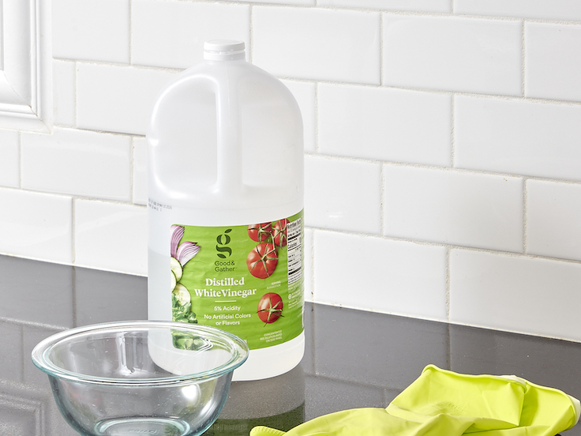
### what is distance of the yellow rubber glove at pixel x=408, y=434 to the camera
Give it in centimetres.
Around 126.7 centimetres.

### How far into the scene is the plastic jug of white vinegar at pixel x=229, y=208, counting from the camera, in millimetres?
Around 1426 millimetres.

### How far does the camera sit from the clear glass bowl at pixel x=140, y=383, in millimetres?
Around 1265 millimetres.

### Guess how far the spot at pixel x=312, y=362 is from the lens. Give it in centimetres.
Around 153.7 centimetres.

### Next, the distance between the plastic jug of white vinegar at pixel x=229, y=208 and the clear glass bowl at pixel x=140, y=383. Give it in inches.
Around 9.1 inches.

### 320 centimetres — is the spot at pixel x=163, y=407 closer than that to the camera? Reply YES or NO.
YES.

